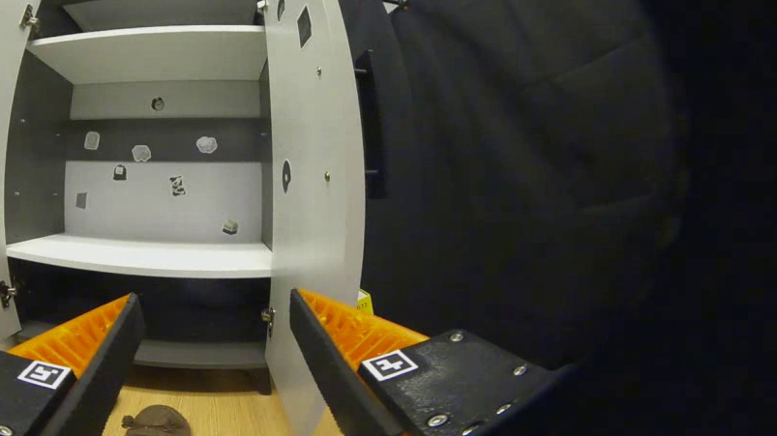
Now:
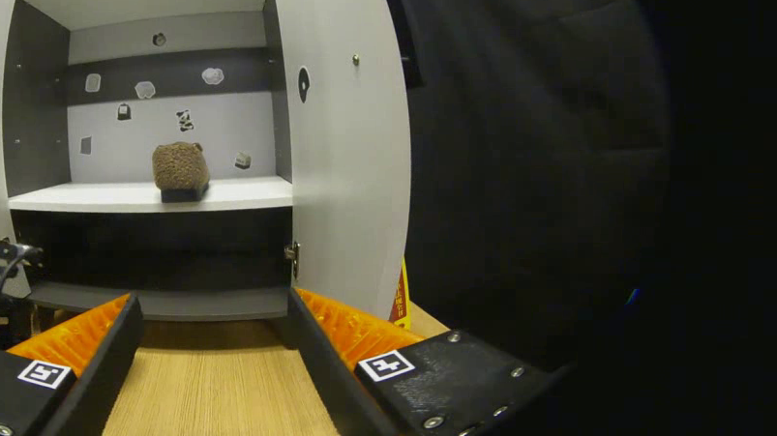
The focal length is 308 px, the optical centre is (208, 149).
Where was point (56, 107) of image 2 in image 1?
[55, 161]
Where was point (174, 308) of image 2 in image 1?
[156, 358]
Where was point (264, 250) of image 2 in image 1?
[243, 311]
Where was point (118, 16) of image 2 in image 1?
[121, 76]
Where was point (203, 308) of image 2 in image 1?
[183, 360]
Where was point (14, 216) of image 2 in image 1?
[11, 263]
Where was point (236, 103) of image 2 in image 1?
[227, 172]
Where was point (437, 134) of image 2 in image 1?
[424, 196]
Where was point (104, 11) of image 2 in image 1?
[107, 70]
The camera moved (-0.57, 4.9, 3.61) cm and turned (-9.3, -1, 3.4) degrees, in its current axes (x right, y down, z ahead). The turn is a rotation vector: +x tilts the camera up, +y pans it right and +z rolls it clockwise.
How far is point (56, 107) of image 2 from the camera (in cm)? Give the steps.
Match in image 1: (55, 161)
Lens distortion: too large to triangulate
Depth by eye ≈ 64.2 cm
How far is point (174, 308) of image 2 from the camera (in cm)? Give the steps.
Match in image 1: (156, 358)
Lens distortion: too large to triangulate
Depth by eye ≈ 42.8 cm
